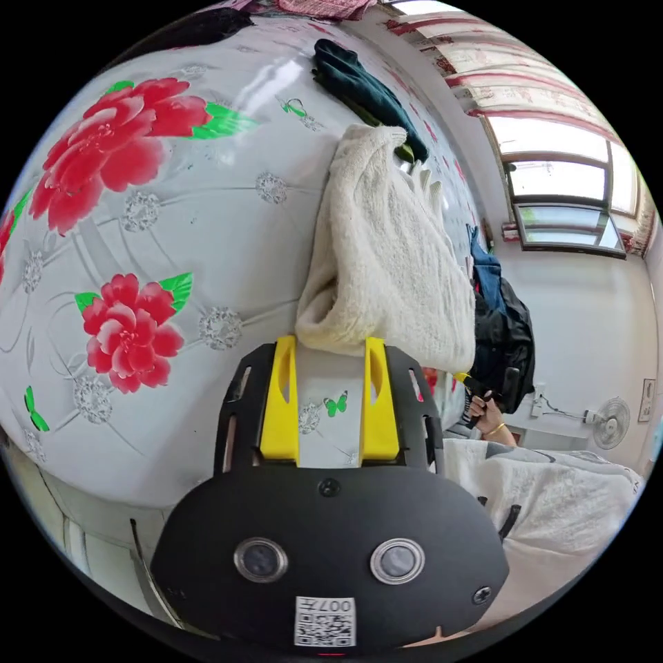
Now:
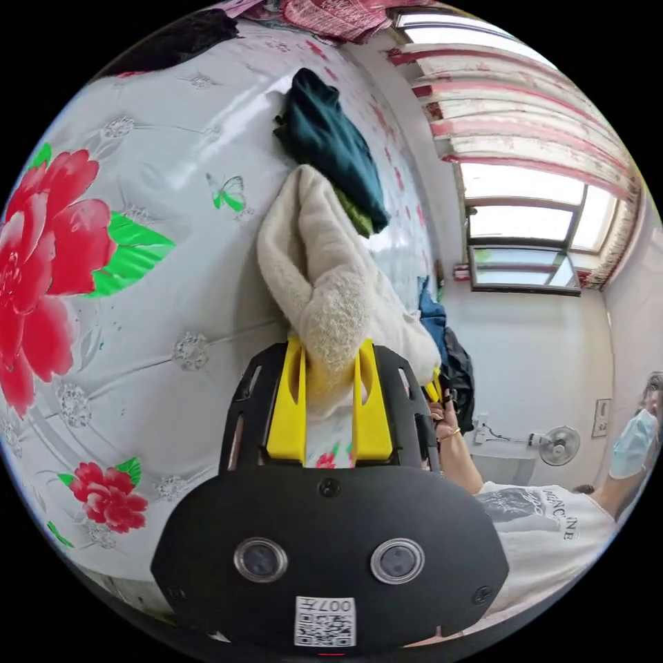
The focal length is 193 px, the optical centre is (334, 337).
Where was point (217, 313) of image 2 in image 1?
[291, 169]
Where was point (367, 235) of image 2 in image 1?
[411, 161]
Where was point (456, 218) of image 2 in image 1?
[496, 174]
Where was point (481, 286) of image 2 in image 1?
[531, 245]
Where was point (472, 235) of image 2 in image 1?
[515, 193]
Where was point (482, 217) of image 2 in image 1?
[520, 174]
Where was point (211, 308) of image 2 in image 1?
[287, 165]
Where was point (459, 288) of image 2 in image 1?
[510, 248]
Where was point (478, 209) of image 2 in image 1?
[516, 165]
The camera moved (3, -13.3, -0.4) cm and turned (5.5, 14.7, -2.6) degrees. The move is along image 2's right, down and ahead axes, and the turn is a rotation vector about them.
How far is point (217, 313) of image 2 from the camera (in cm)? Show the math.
Same point in image 1: (291, 169)
Lens distortion: too large to triangulate
Depth by eye ≈ 15.0 cm
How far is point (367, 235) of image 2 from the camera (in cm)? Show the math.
Same point in image 1: (411, 161)
Lens distortion: too large to triangulate
Depth by eye ≈ 35.9 cm
